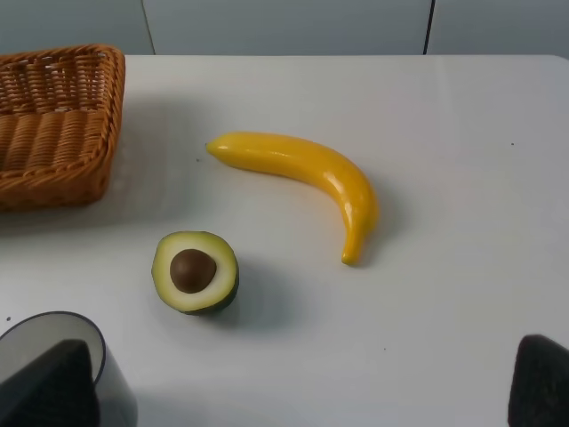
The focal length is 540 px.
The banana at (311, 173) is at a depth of 49.9 centimeters.
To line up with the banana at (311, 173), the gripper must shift right.
